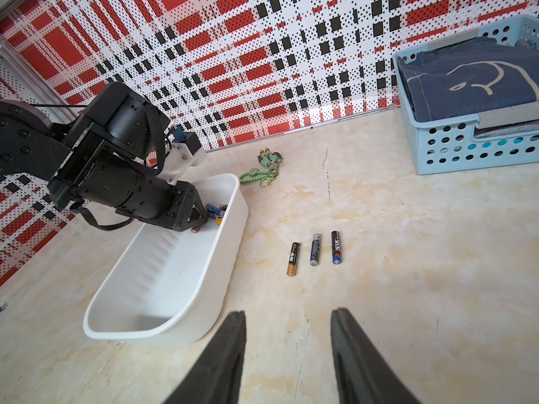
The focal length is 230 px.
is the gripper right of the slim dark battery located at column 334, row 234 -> nope
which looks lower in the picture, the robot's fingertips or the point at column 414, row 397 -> the point at column 414, row 397
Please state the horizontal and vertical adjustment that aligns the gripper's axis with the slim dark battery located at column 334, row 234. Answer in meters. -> 0.062 right / 0.085 down
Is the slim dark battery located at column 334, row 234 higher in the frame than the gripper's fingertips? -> yep
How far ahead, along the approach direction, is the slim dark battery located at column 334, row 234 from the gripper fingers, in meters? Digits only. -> 0.187
